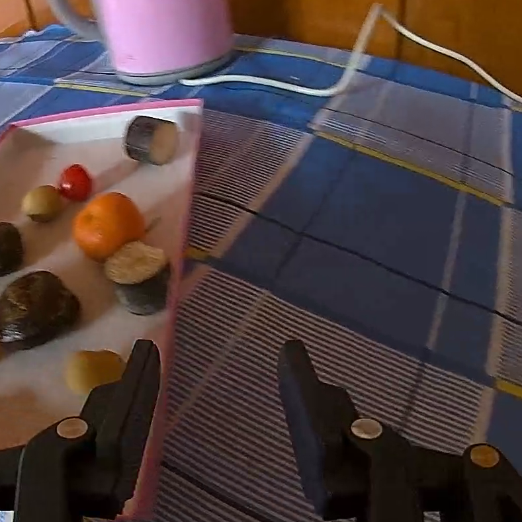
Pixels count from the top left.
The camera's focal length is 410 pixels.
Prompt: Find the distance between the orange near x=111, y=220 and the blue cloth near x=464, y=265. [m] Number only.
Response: 0.218

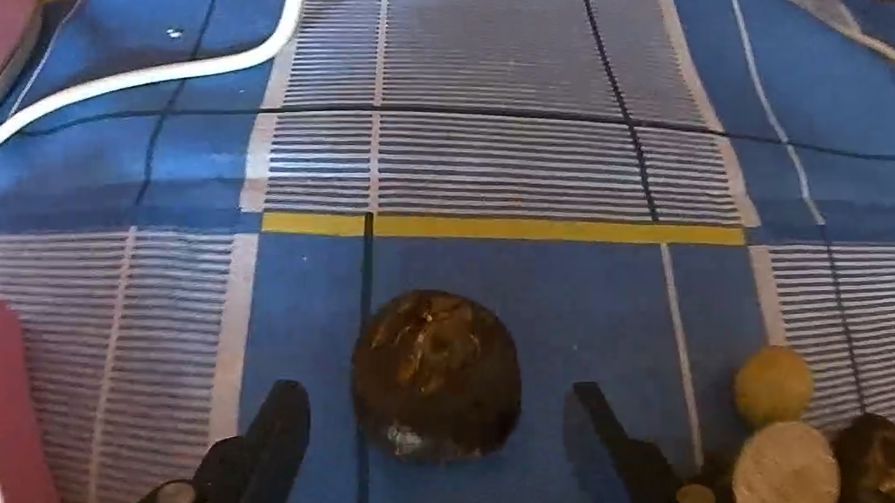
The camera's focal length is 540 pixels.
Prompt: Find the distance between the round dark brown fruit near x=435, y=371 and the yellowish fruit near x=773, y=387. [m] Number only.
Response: 0.096

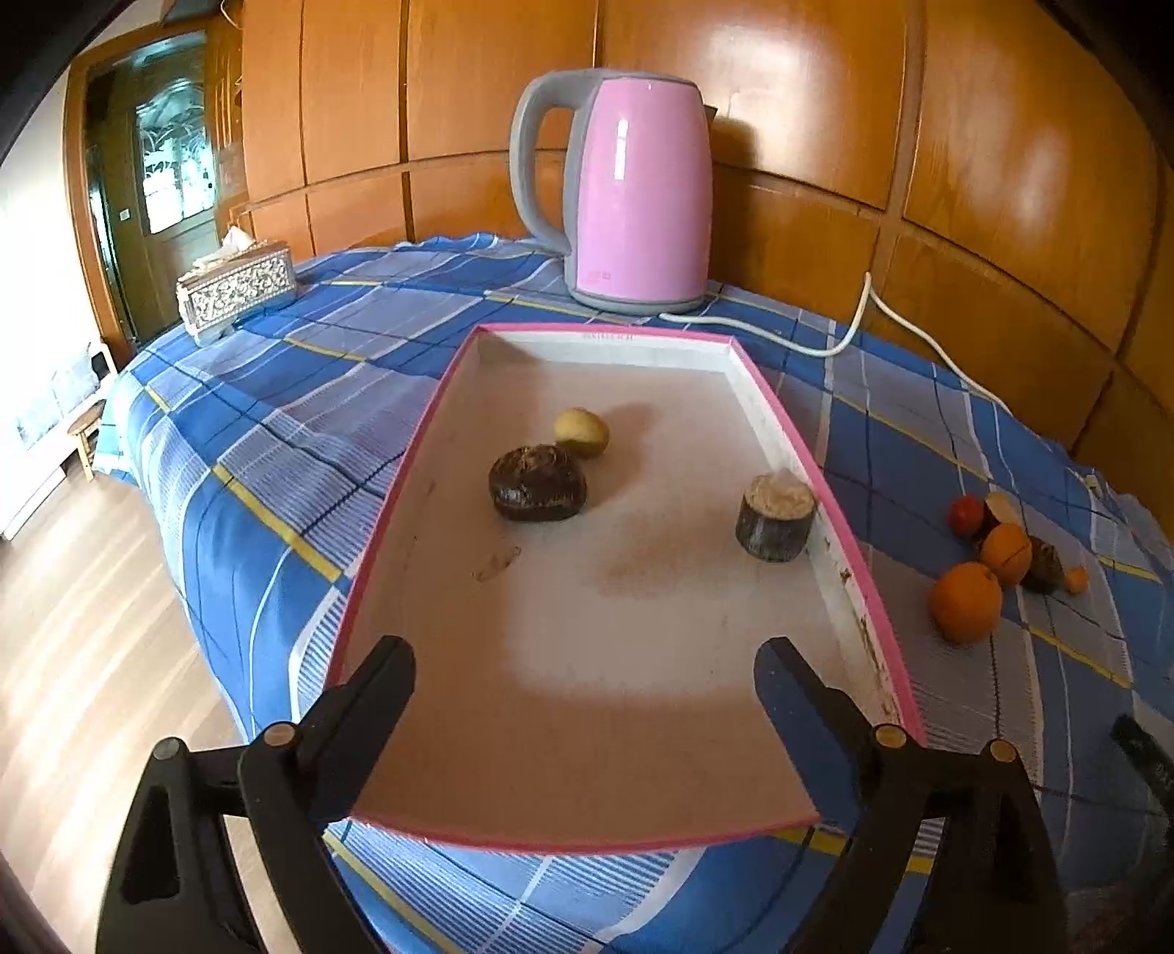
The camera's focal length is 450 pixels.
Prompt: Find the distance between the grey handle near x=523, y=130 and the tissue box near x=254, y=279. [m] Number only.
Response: 0.418

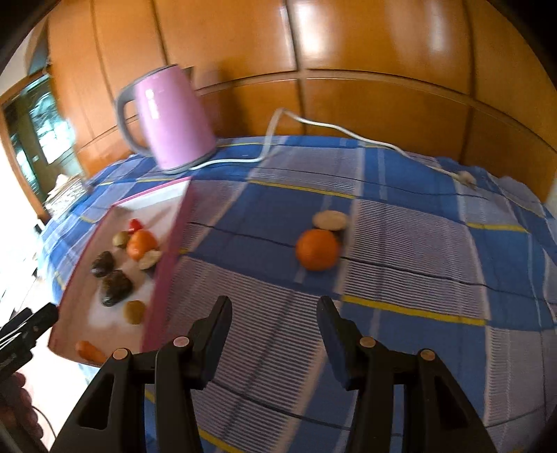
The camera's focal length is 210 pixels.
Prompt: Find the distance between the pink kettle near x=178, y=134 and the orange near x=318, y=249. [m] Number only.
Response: 0.378

